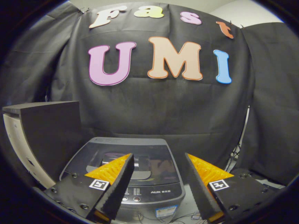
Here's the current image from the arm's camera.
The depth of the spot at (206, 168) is 9.4 cm.
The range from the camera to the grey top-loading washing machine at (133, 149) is 42.6 cm.
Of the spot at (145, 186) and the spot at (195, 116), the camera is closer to the spot at (145, 186).
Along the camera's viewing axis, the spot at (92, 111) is 64.3 cm out.
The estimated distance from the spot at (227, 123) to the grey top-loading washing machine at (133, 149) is 67.5 cm.
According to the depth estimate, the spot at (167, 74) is 57.0 cm from the camera.
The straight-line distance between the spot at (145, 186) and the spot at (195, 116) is 54.0 cm.
